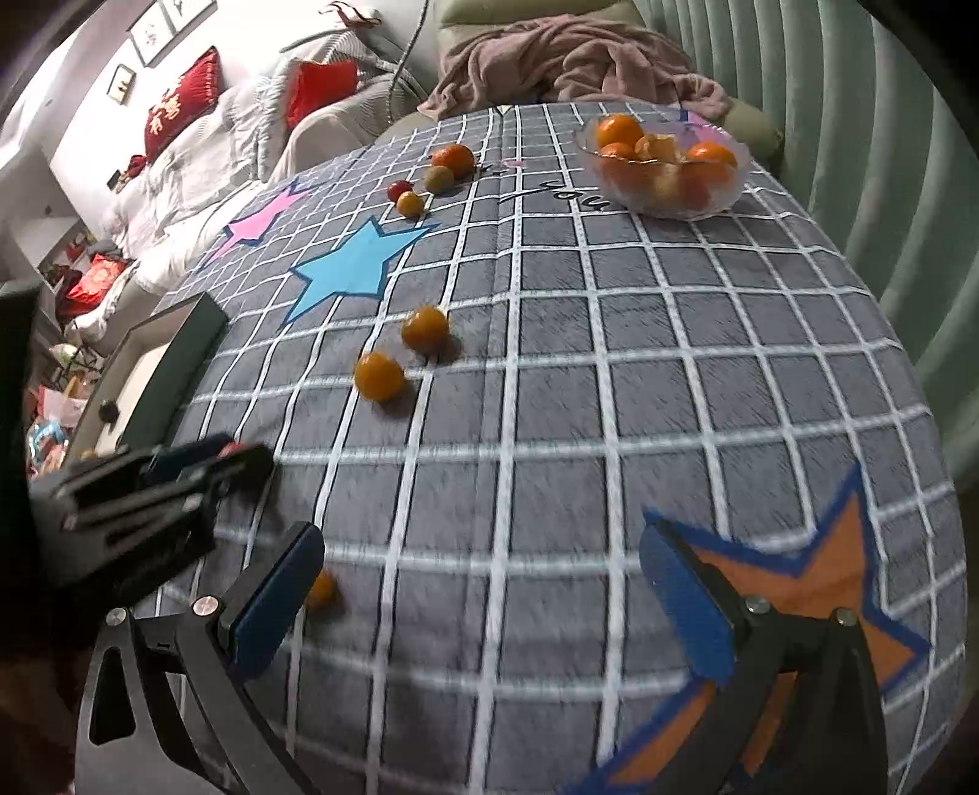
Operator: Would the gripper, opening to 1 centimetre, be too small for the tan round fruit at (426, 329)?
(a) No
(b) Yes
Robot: b
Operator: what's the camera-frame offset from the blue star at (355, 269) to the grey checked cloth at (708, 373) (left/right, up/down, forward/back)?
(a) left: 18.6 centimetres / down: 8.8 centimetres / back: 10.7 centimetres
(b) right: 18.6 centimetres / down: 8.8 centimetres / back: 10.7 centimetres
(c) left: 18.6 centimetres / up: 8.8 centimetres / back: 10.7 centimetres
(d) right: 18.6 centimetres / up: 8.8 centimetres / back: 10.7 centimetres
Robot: b
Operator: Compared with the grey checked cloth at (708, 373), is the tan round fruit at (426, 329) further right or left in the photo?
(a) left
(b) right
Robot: a
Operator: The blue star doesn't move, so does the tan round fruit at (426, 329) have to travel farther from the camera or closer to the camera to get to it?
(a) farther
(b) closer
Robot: a
